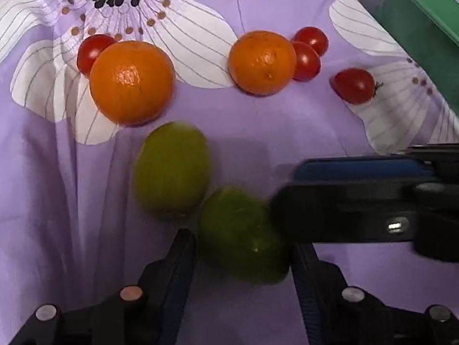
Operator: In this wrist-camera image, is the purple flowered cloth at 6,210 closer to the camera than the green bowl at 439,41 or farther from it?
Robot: closer
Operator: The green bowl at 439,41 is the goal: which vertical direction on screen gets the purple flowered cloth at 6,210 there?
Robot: up
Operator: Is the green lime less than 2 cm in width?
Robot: no
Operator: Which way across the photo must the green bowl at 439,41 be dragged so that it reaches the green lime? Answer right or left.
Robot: left
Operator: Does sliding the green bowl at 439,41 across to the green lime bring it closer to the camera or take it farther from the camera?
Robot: closer
